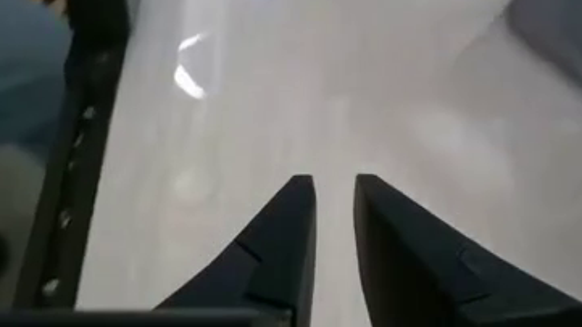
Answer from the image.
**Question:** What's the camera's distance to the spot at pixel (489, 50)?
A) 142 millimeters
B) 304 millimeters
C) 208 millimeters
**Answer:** B

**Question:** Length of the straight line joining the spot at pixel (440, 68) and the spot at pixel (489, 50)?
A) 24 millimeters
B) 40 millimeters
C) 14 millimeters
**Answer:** B

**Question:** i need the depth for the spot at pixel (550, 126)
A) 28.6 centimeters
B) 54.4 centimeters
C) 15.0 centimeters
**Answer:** A

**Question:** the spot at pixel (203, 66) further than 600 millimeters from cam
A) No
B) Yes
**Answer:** A

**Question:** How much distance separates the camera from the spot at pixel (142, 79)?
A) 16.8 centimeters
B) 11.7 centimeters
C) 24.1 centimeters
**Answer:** C

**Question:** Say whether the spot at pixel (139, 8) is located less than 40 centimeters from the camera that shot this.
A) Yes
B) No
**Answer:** A

